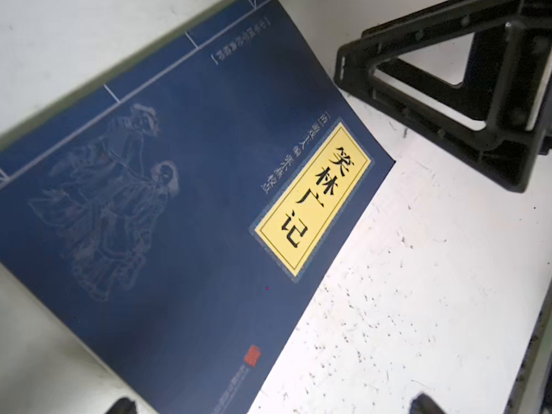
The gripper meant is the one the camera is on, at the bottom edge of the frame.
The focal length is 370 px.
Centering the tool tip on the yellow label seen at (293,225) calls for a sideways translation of 0.4 inches to the right.
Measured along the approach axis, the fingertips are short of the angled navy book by 2.9 inches.
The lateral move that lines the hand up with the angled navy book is 1.6 inches to the left.
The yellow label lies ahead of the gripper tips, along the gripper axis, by 4.0 inches.
